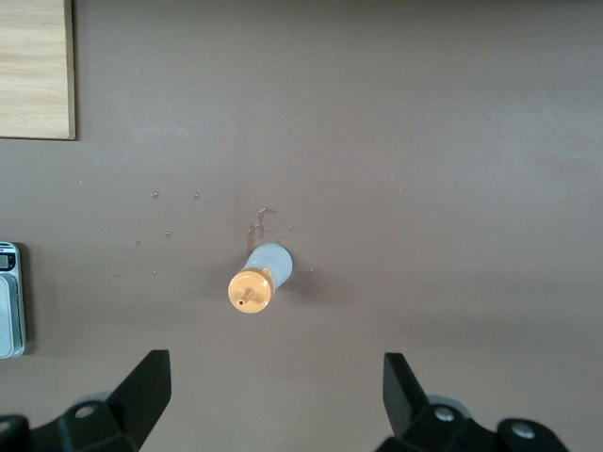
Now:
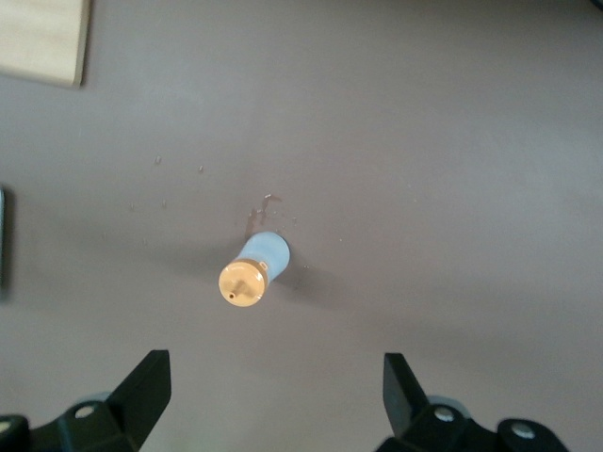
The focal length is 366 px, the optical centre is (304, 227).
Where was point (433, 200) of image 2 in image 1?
[417, 187]
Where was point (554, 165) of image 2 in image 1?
[522, 135]
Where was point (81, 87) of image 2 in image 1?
[76, 139]
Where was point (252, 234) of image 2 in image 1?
[254, 247]
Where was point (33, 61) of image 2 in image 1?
[30, 124]
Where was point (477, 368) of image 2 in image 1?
[489, 340]
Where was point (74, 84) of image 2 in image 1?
[70, 138]
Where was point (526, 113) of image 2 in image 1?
[486, 93]
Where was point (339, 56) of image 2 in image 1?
[306, 72]
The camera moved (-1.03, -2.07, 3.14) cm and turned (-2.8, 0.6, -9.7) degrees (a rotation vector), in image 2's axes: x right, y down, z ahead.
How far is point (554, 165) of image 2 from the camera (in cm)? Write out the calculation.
In image 1: (522, 135)
Lens distortion: small
With the camera's turn undone = (522, 135) rotated by (2.8, -0.6, 9.7) degrees = (533, 155)
Disparity in x = 533 - 554 = -21 px
Pixels from centre = 533 - 304 = 229 px
Depth = (focal length * move right - pixels from centre * move ahead) / disparity = (366 * (-1.03) - 229 * 3.14) / (-21) = (-376.98 - 719.06) / (-21) = -1096.04 / (-21) = 52.2 cm
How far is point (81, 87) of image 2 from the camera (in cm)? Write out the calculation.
In image 1: (76, 139)
Lens distortion: small
With the camera's turn undone = (76, 139) rotated by (2.8, -0.6, 9.7) degrees = (87, 81)
Disparity in x = 87 - 81 = 6 px, too small to triangulate
Estimated depth ~ 55.3 cm
